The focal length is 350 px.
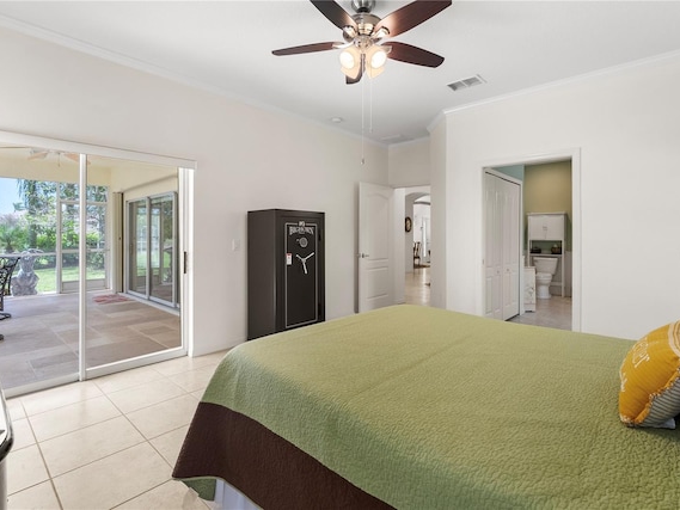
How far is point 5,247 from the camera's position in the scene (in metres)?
2.82

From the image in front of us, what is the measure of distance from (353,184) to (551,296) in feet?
15.7

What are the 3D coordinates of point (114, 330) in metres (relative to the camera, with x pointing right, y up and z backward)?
(-2.79, -0.93, -4.36)

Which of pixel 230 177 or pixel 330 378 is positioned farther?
pixel 230 177

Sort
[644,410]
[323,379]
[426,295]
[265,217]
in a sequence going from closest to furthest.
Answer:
[644,410]
[323,379]
[265,217]
[426,295]

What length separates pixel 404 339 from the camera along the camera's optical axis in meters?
1.84

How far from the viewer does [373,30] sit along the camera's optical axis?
2.20 m

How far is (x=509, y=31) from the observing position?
2736 mm

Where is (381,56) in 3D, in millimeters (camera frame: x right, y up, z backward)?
(265, 1257, -2238)

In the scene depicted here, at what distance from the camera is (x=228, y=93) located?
3.83 metres

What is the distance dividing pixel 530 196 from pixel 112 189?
7.49 m

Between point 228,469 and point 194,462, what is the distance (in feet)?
0.63

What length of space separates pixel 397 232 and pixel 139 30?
4569mm

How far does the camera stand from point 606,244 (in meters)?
3.37

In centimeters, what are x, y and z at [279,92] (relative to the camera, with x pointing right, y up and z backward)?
(-66, 177, -385)

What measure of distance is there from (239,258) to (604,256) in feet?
12.2

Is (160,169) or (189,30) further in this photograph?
(160,169)

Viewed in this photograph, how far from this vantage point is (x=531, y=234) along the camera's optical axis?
734 centimetres

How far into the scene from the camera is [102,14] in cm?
253

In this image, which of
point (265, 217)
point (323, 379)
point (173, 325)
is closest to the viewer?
point (323, 379)

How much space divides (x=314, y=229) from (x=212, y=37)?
2.16 meters

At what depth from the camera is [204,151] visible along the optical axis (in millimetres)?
3672

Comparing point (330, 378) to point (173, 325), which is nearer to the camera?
point (330, 378)
